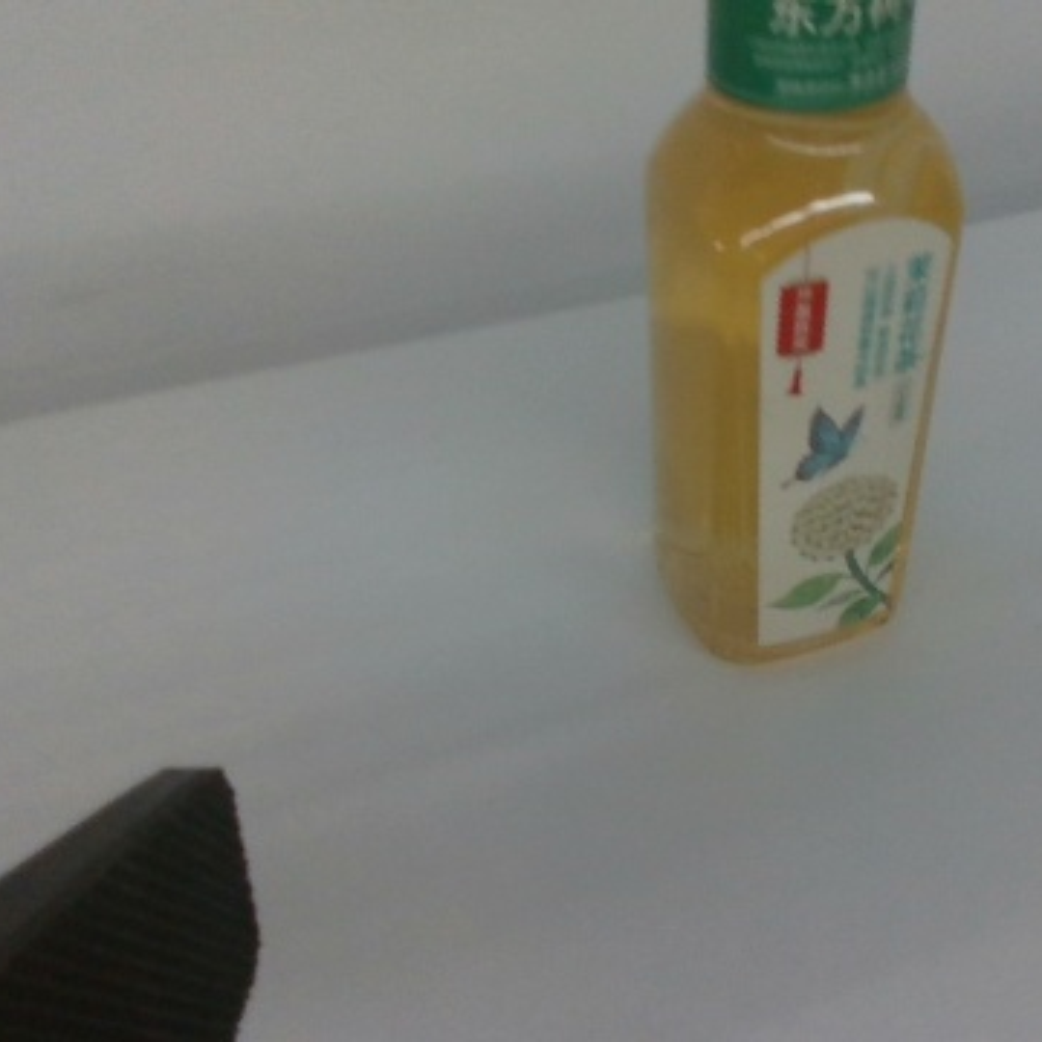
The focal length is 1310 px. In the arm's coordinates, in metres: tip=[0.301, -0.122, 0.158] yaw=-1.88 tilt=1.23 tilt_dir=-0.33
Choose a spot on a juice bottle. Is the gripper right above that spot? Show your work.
Juice bottle: pixel (808, 406)
Where the gripper would land: below the image
Error right in the image: about 0.024 m
Error up in the image: about 0.160 m
Image right, in the arm's axes = (cos(yaw), sin(yaw)) = (cos(-1.88), sin(-1.88)) = (-0.304, -0.953)
Image up, in the arm's axes = (-sin(yaw), cos(yaw)) = (0.953, -0.304)
Move = error right * image right + error up * image up = 0.024 * (-0.304, -0.953) + 0.160 * (0.953, -0.304) = (0.145, -0.072) m
Target = tip + move = (0.301, -0.122) + (0.145, -0.072) = (0.446, -0.194) m
Length of the move = sqrt(0.145^2 + (-0.072)^2) = 0.162 m
Lined up (within 0.02 m)? 0.162 >= 0.02, so no
